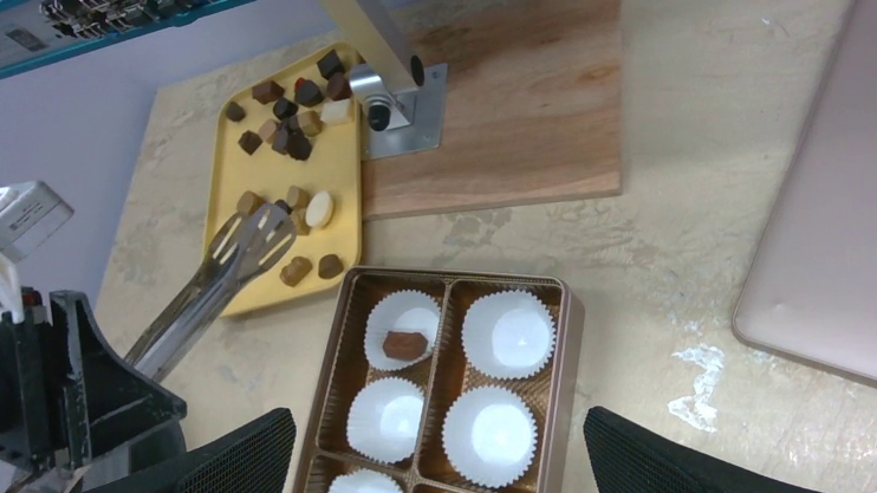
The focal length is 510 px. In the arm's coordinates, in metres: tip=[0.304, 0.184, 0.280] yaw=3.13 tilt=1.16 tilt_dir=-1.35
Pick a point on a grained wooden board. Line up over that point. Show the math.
Grained wooden board: at (531, 52)
Spot straight below the gripper: (611, 459)
Gap right in the picture ~ -0.025 m
Gap up in the picture ~ 0.370 m
Picture right, in the arm's axes = (cos(yaw), sin(yaw)) = (cos(3.13), sin(3.13)) = (-1.000, 0.012)
Picture up, in the arm's axes = (-sin(yaw), cos(yaw)) = (-0.012, -1.000)
Move = gap right * picture right + gap up * picture up = -0.025 * (-1.000, 0.012) + 0.370 * (-0.012, -1.000) = (0.021, -0.370) m
Target = tip + move = (0.304, 0.184) + (0.021, -0.370) = (0.325, -0.186) m
Length of the move = sqrt(0.021**2 + (-0.370)**2) = 0.371 m
Lined up already (within 0.02 m)? 0.371 >= 0.02, so no
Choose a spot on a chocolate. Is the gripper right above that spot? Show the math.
Chocolate: at (405, 345)
Spot straight below the gripper: (611, 459)
Gap right in the picture ~ -0.157 m
Gap up in the picture ~ 0.097 m
Picture right, in the arm's axes = (cos(yaw), sin(yaw)) = (cos(3.13), sin(3.13)) = (-1.000, 0.012)
Picture up, in the arm's axes = (-sin(yaw), cos(yaw)) = (-0.012, -1.000)
Move = gap right * picture right + gap up * picture up = -0.157 * (-1.000, 0.012) + 0.097 * (-0.012, -1.000) = (0.156, -0.099) m
Target = tip + move = (0.304, 0.184) + (0.156, -0.099) = (0.460, 0.085) m
Length of the move = sqrt(0.156**2 + (-0.099)**2) = 0.185 m
Lined up (within 0.02 m)? 0.185 >= 0.02, so no
